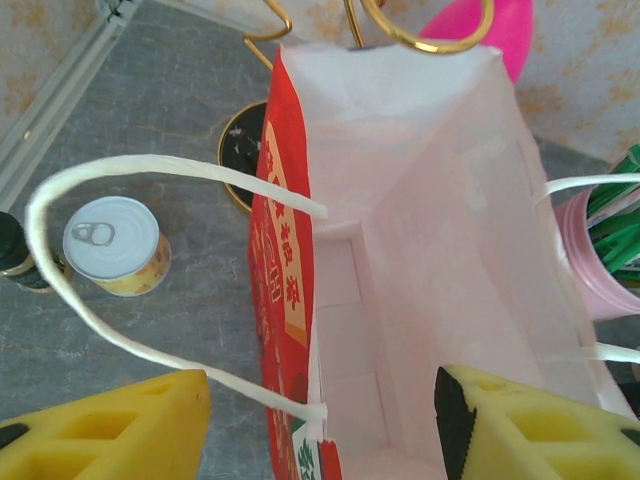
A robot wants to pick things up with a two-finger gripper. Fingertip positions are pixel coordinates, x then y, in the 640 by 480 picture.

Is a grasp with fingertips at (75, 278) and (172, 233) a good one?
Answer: Yes

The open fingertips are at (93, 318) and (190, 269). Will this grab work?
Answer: No

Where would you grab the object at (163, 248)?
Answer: [[79, 283], [163, 218]]

